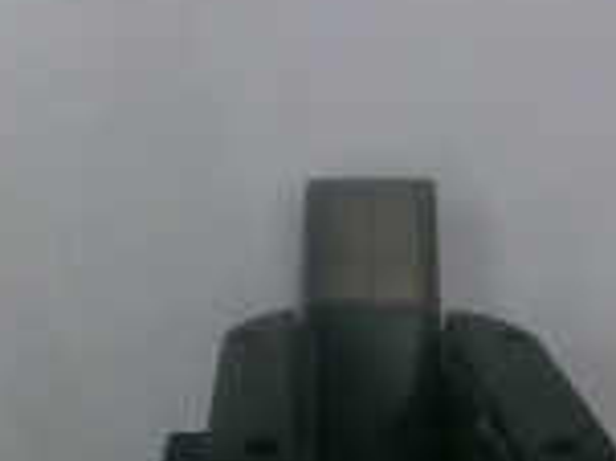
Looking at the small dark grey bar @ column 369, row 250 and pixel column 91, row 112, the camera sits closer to the small dark grey bar @ column 369, row 250.
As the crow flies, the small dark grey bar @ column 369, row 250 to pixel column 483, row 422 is 2.2 centimeters.
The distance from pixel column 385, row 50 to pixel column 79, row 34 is 4.2 centimeters.
